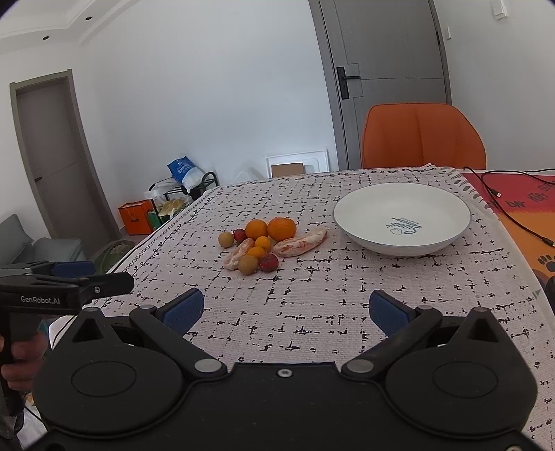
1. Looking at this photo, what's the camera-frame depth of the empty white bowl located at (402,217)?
0.38 m
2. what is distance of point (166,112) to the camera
1.90 m
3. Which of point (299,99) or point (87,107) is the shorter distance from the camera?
point (299,99)
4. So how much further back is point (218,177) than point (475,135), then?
1.42 m
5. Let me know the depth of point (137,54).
1.65 m
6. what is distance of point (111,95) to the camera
1.89 m
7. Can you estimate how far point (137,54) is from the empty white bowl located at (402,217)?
2.51 m
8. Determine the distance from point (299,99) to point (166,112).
1.15 m
